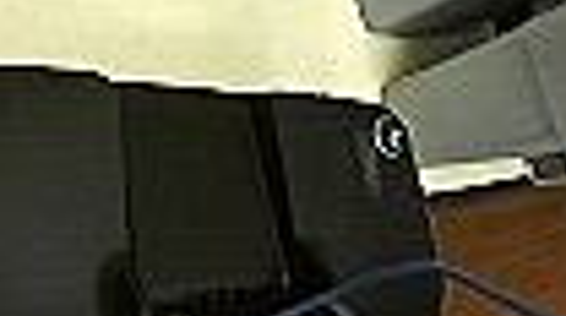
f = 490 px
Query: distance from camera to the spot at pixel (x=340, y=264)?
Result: 59.2 cm from the camera.
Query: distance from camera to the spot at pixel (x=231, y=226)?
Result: 56.1 cm from the camera.
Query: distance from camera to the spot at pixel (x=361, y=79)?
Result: 113.7 cm from the camera.
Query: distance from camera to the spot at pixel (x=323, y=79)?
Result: 105.8 cm from the camera.
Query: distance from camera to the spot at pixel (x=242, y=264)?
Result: 55.2 cm from the camera.
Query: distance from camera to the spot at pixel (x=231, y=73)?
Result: 93.5 cm from the camera.
